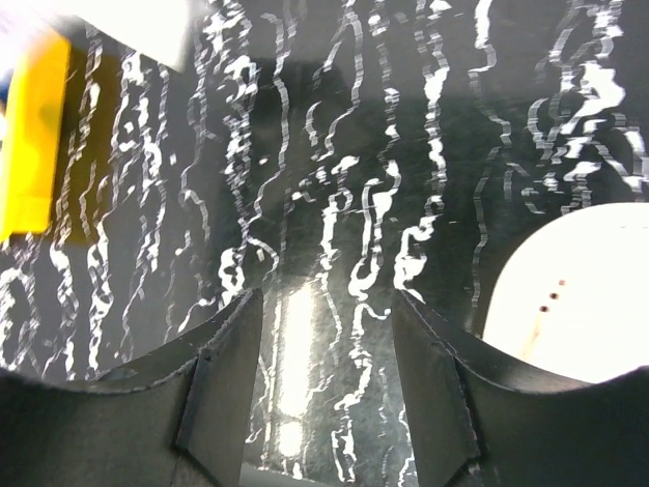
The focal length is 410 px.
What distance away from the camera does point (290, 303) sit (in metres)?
0.374

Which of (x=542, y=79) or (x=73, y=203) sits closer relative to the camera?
(x=542, y=79)

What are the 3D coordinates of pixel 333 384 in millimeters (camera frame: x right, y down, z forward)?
(8, 125, 358)

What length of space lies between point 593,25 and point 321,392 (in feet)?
1.226

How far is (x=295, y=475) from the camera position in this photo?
0.365 meters

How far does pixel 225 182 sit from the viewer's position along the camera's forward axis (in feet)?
1.311

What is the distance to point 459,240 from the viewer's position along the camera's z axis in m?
0.333

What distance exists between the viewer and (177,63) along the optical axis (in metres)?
0.424

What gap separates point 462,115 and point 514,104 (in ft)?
0.134

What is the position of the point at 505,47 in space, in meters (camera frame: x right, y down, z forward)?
(0.149, -0.162, 0.330)

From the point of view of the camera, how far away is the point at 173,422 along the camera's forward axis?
0.066 metres

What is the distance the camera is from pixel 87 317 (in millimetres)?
442

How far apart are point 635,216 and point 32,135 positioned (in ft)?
1.755

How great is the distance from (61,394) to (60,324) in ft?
1.625

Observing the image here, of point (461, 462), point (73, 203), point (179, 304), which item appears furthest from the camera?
point (73, 203)

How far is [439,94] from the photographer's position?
1.129 ft

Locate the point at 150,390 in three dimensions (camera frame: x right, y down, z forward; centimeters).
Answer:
(-2.6, 2.2, 6.1)

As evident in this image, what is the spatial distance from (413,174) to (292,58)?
162 millimetres

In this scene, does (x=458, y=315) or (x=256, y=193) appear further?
(x=256, y=193)

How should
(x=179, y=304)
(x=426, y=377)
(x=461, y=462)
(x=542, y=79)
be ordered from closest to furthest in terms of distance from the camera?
(x=461, y=462) < (x=426, y=377) < (x=542, y=79) < (x=179, y=304)

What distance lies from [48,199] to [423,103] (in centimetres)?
41.9

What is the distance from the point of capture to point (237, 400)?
11.1 cm

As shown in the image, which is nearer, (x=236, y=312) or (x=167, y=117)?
(x=236, y=312)
